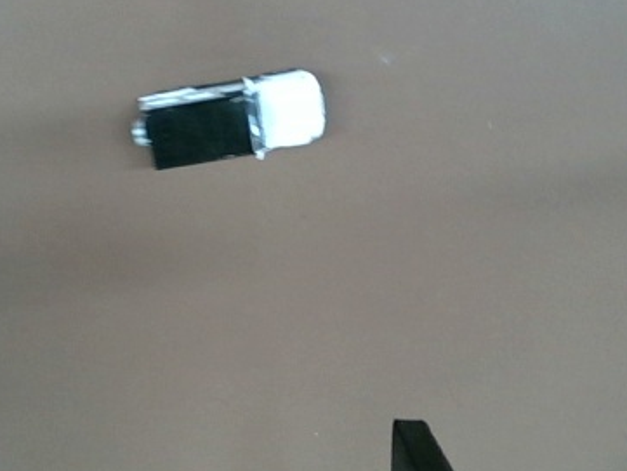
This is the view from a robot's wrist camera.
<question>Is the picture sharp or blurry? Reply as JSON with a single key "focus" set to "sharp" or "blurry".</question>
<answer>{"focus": "blurry"}</answer>
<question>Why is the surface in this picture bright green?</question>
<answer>The surface isn't bright green; it's a dull brownish colour.</answer>
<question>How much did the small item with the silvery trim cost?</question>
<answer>I can't tell its price from a photo.</answer>
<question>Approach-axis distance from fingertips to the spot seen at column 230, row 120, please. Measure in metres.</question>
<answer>0.318</answer>
